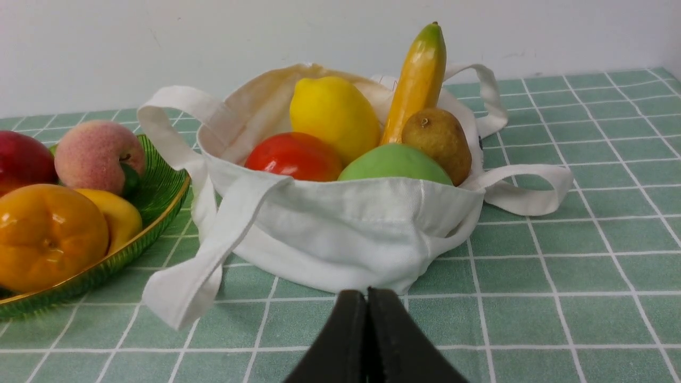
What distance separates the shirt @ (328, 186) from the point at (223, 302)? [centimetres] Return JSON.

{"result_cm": null}

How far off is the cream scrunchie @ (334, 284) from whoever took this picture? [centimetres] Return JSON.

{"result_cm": null}

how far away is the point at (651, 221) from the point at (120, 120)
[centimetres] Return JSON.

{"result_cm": 59.4}

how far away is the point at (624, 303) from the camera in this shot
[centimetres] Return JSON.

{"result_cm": 30.3}

